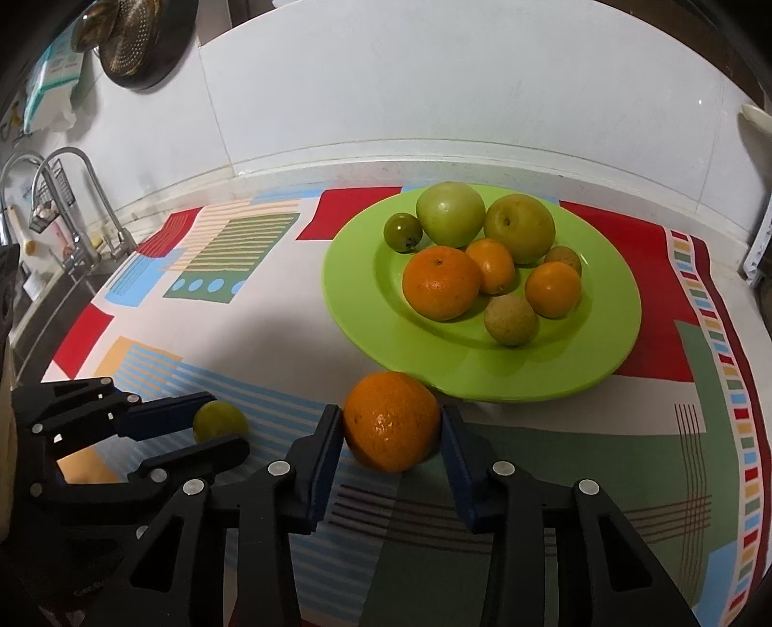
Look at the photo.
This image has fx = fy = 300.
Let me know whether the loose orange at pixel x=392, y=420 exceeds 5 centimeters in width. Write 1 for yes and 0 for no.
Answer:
0
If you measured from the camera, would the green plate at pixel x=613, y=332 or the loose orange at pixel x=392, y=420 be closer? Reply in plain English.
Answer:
The loose orange, by the look of it.
